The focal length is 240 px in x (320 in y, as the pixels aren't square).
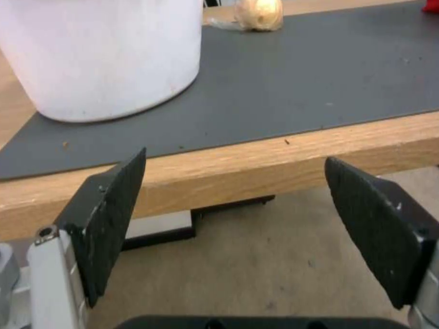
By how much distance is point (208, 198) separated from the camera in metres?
0.176

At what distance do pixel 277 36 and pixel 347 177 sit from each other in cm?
33.7

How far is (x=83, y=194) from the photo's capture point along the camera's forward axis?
0.090m

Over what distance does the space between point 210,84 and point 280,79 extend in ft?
0.270

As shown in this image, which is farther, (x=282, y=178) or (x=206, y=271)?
(x=206, y=271)

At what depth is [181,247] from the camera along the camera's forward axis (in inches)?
43.71

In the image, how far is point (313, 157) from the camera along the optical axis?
0.572ft

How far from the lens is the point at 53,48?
0.621ft

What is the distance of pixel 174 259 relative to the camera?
1072 mm

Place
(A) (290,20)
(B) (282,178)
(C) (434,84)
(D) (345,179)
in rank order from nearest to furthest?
(D) (345,179), (B) (282,178), (C) (434,84), (A) (290,20)

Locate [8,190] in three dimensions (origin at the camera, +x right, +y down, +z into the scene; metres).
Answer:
(-0.160, 0.014, 0.173)

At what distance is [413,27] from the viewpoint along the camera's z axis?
0.388 m

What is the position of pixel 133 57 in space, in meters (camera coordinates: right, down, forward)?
(-0.078, -0.073, 0.212)

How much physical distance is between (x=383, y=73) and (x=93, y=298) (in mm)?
313

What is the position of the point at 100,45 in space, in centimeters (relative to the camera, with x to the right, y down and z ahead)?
(-10.0, -7.5, 19.4)

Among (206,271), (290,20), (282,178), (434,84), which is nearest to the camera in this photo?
(282,178)

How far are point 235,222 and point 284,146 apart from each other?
104.0 centimetres

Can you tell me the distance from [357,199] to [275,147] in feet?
0.286

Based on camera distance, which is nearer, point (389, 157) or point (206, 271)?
point (389, 157)

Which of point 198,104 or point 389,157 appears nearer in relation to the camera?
point 389,157

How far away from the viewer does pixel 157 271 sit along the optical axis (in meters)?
1.035

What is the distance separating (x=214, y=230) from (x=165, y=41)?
1001mm

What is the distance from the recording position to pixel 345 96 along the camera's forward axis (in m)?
0.232
